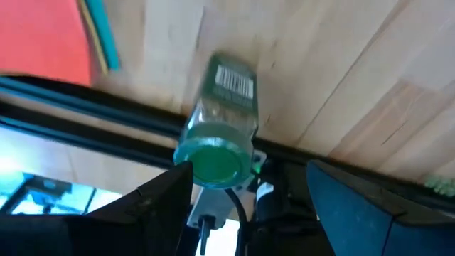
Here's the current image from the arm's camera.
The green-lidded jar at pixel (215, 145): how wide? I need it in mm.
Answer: 40
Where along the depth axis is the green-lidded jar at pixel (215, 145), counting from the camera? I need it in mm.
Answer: 123
